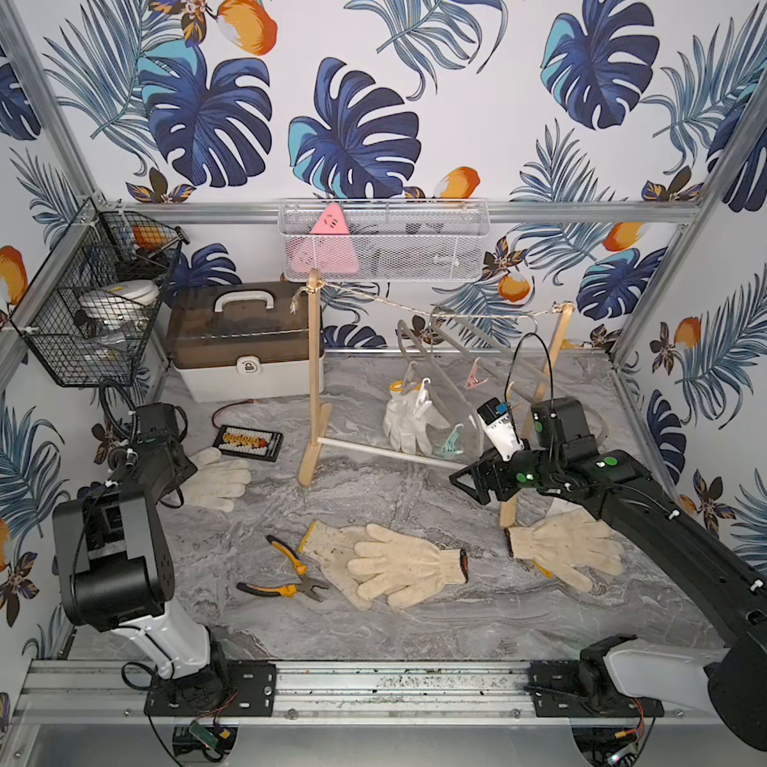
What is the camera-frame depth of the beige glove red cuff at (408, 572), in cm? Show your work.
Edge pixels: (398, 607), (417, 538)
True span ≈ 12.8 cm
Span in the image = sqrt((417 - 398)^2 + (607 - 538)^2) = 72 px
Focal length ≈ 480 px
Distance = focal length * true span / span in the image = 480 * 12.8 / 72 = 85.3 cm
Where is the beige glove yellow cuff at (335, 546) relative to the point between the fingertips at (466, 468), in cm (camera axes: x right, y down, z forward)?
-23.0, 15.9, 9.1
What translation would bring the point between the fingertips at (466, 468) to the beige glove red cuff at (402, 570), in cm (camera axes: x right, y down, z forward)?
-10.4, 19.4, 5.9
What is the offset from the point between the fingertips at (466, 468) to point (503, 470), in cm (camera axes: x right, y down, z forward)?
3.5, -1.0, -9.9
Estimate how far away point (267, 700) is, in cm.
74.7
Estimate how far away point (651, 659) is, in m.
0.581
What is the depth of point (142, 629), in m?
0.520
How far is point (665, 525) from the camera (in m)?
0.509
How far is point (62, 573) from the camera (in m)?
0.468
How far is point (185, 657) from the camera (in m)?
0.602
